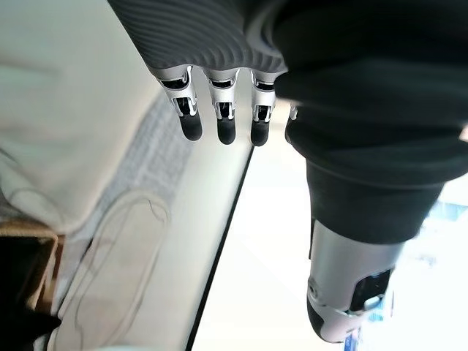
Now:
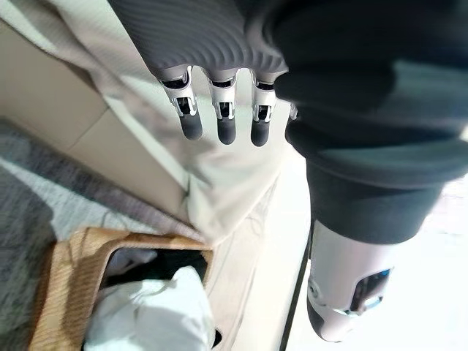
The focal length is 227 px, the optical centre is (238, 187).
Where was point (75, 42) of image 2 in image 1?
out of view
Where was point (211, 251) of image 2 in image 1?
[61, 237]
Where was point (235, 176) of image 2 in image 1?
[47, 146]
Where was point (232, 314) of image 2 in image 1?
[128, 299]
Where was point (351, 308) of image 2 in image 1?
on the gripper
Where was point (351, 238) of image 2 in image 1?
on the gripper
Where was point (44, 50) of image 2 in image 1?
out of view
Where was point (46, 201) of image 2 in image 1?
out of view
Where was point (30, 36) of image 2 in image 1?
out of view
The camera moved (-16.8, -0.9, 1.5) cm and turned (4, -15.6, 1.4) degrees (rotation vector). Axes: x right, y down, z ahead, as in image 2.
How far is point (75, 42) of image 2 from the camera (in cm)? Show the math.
In image 1: out of view, so can't triangulate
Depth ≈ 21.6 cm
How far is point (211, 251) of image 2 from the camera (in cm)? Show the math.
In image 1: (61, 237)
Lens distortion: small
With the camera's turn undone = (61, 237) rotated by (-4, 15.6, -1.4) degrees = (144, 248)
Disparity in x = 144 − 211 = -67 px
Pixels from centre = 144 − 238 = -94 px
Depth = (focal length × move right − pixels from centre × move ahead) / disparity = (227 × (-16.8) − (-94) × 1.5) / (-67) = (-3813.6 − (-141)) / (-67) = -3672.6 / (-67) = 54.8 cm
